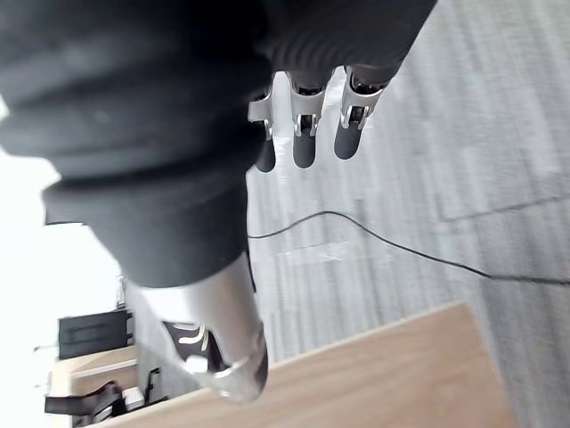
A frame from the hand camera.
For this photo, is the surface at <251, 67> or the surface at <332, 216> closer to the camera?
The surface at <251, 67>.
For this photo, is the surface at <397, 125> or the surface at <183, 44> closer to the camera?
The surface at <183, 44>.
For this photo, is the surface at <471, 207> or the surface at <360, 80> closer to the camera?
The surface at <360, 80>.
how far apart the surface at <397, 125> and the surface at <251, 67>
792 mm.
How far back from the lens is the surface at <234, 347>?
73 mm.
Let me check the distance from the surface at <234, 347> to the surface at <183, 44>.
69 mm.
